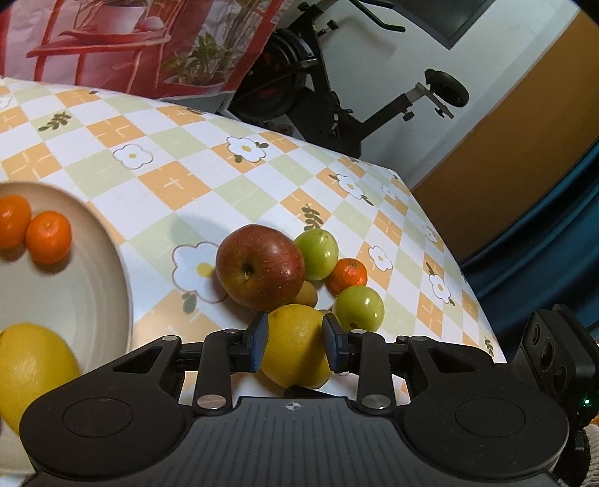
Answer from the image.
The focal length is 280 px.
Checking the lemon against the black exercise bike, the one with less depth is the lemon.
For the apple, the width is 0.06 m.
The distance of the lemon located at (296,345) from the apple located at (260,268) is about 0.05 m.
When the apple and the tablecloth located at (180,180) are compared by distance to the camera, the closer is the apple.
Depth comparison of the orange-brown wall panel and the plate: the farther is the orange-brown wall panel.
